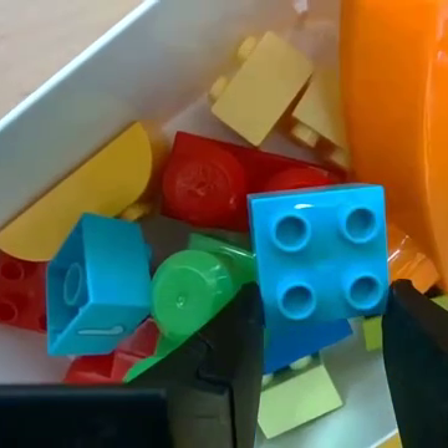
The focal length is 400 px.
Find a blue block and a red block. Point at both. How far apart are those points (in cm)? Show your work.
Blue block: at (97, 269), depth ≈ 11.6 cm
Red block: at (217, 169), depth ≈ 12.9 cm
Offset in the image plane ≈ 4.5 cm
Depth offset = 12.9 - 11.6 = 1.3 cm
Total distance = √(offset in the image plane² + depth offset²) = √(4.5² + 1.3²) = 4.7 cm
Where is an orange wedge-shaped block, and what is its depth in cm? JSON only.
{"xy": [423, 49], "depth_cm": 8.8}
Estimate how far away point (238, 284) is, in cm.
11.5
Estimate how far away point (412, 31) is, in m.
0.09
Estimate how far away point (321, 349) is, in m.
0.14
